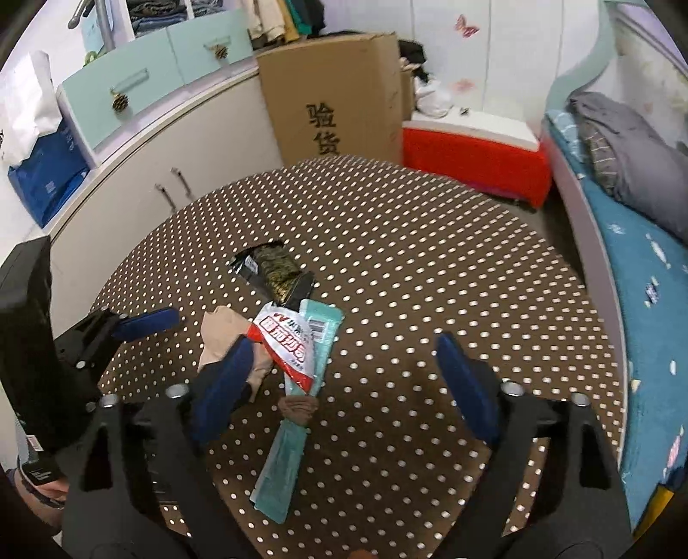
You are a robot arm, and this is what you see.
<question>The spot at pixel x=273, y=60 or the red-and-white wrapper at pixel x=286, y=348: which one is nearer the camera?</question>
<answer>red-and-white wrapper at pixel x=286, y=348</answer>
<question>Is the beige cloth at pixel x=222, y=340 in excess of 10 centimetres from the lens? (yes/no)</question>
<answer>Yes.</answer>
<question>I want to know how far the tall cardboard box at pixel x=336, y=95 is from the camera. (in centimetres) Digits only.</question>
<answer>74.8</answer>
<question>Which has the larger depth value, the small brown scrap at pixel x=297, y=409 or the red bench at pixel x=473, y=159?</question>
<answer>red bench</answer>
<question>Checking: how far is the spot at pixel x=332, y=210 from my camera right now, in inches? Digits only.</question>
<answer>10.1</answer>
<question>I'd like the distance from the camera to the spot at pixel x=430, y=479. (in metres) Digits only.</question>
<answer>0.109</answer>
